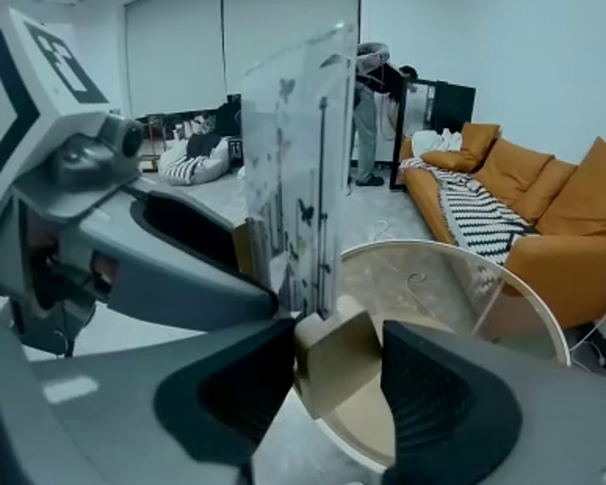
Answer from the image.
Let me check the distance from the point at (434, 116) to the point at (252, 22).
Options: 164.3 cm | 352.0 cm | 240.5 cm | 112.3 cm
240.5 cm
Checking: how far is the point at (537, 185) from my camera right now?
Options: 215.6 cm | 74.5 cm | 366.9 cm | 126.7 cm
74.5 cm
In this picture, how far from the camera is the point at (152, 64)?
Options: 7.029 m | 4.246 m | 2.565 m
2.565 m
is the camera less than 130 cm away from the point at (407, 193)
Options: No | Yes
No
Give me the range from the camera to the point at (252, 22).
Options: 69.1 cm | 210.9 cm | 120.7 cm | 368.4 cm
210.9 cm
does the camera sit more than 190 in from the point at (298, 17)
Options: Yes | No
No
